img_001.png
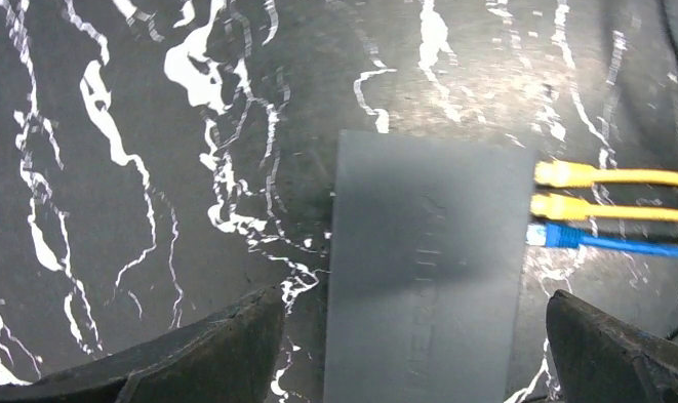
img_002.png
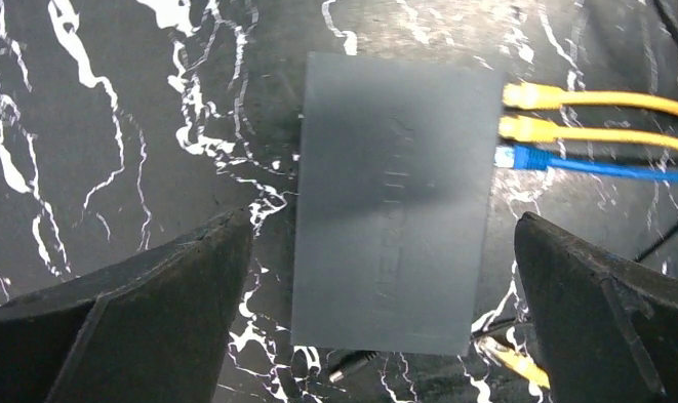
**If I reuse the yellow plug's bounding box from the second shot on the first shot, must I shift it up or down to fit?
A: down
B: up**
A: down

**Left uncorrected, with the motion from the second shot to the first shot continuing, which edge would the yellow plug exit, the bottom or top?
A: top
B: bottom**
B: bottom

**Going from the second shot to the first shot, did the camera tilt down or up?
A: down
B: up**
B: up

